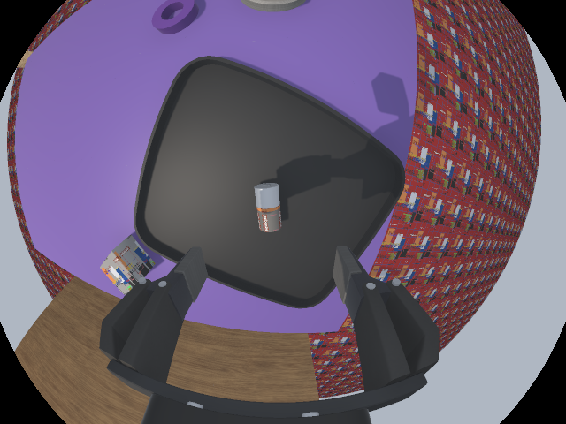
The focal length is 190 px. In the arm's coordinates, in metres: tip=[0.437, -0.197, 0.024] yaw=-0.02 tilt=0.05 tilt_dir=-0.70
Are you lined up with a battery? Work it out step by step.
Battery: pixel (268, 207)
Spot straight below the gripper: (269, 216)
Gap right in the picture ≈ -0.001 m
Gap up in the picture ≈ 0.011 m
Picture right, in the arm's axes = (cos(yaw), sin(yaw)) = (cos(-0.02), sin(-0.02)) = (1.000, -0.020)
Picture up, in the arm's axes = (-sin(yaw), cos(yaw)) = (0.020, 1.000)
Move = gap right × picture right + gap up × picture up = -0.001 × (1.000, -0.020) + 0.011 × (0.020, 1.000) = (-0.001, 0.011) m
Goal = tip + move = (0.437, -0.197) + (-0.001, 0.011) = (0.436, -0.186) m
Distance to move = √((-0.001)² + 0.011²) = 0.011 m
Lined up (within 0.02 m)? 0.011 < 0.02, so yes
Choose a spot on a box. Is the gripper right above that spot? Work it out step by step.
Box: pixel (126, 264)
Spot straight below the gripper: (269, 216)
Gap right in the picture ≈ -0.210 m
Gap up in the picture ≈ -0.062 m
Picture right, in the arm's axes = (cos(yaw), sin(yaw)) = (cos(-0.02), sin(-0.02)) = (1.000, -0.020)
Picture up, in the arm's axes = (-sin(yaw), cos(yaw)) = (0.020, 1.000)
Move = gap right × picture right + gap up × picture up = -0.210 × (1.000, -0.020) + (-0.062) × (0.020, 1.000) = (-0.211, -0.058) m
Goal = tip + move = (0.437, -0.197) + (-0.211, -0.058) = (0.226, -0.255) m
Distance to move = √((-0.211)² + (-0.058)²) = 0.219 m
Lined up (within 0.02 m)? 0.219 ≥ 0.02, so no
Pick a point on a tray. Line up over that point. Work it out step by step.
Tray: pixel (244, 147)
Spot straight below the gripper: (269, 216)
Gap right in the picture ≈ -0.026 m
Gap up in the picture ≈ 0.071 m
Picture right, in the arm's axes = (cos(yaw), sin(yaw)) = (cos(-0.02), sin(-0.02)) = (1.000, -0.020)
Picture up, in the arm's axes = (-sin(yaw), cos(yaw)) = (0.020, 1.000)
Move = gap right × picture right + gap up × picture up = -0.026 × (1.000, -0.020) + 0.071 × (0.020, 1.000) = (-0.025, 0.072) m
Goal = tip + move = (0.437, -0.197) + (-0.025, 0.072) = (0.412, -0.125) m
Distance to move = √((-0.025)² + 0.072²) = 0.076 m
Already lined up (within 0.02 m)? 0.076 ≥ 0.02, so no
